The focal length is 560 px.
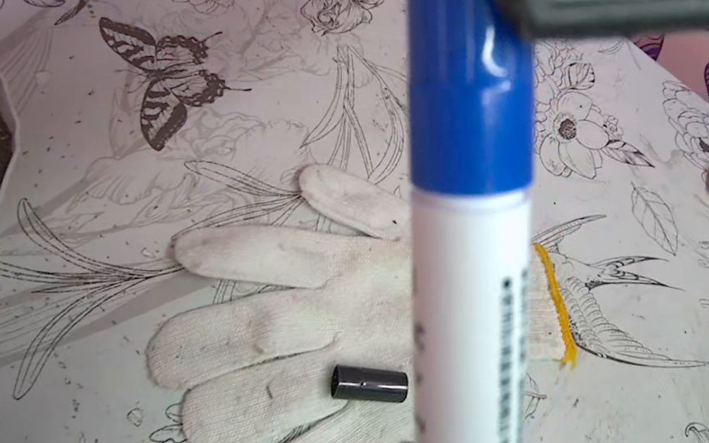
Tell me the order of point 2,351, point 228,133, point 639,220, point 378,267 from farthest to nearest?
point 639,220 > point 228,133 > point 378,267 > point 2,351

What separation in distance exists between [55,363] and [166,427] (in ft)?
0.165

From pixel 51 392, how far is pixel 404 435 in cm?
14.6

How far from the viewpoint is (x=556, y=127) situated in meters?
0.411

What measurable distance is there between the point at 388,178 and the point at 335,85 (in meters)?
0.072

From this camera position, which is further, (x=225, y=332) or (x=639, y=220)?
(x=639, y=220)

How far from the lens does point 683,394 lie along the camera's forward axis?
32.7cm

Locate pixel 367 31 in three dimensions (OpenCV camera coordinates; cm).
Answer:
(1.1, -13.1, 40.5)

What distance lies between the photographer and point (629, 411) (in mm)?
312

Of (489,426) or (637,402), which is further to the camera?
(637,402)

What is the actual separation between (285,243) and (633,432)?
0.717 ft

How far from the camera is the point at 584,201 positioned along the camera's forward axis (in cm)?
38.2

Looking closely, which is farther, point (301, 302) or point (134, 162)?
point (134, 162)

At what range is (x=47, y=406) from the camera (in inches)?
9.99

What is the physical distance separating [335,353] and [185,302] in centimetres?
7.2

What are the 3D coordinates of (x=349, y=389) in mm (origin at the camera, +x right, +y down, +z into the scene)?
(1, 70, 268)

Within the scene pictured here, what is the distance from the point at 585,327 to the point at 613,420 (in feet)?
0.167

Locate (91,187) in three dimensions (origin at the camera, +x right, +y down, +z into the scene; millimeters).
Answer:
(-122, -17, 299)

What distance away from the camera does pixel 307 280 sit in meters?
0.299

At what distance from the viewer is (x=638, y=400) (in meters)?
0.316

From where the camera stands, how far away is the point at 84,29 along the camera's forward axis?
34.2 centimetres

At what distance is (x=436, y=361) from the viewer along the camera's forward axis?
0.204 ft

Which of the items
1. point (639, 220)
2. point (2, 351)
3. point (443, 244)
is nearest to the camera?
point (443, 244)
